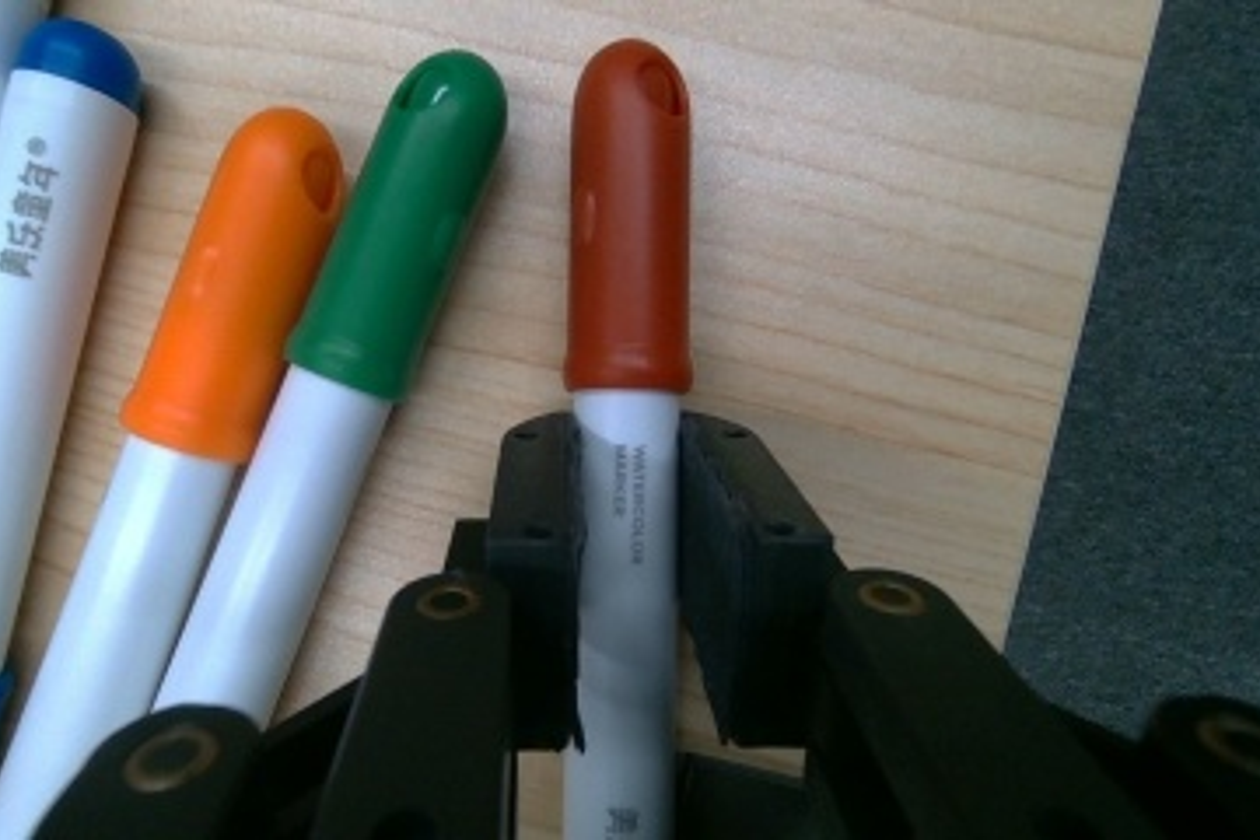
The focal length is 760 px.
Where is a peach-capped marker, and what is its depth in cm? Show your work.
Position in the image: (197, 407)
Endpoints: (119, 464), (223, 506)
Span in pixels = √((223 − 119)² + (506 − 464)²) = 112 px
Real span ≈ 1.4 cm
Distance = focal length × real span / span in pixels = 760 × 1.4 / 112 = 9.5 cm
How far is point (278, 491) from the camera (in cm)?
9.9
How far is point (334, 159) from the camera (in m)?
0.104
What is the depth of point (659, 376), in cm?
8.3
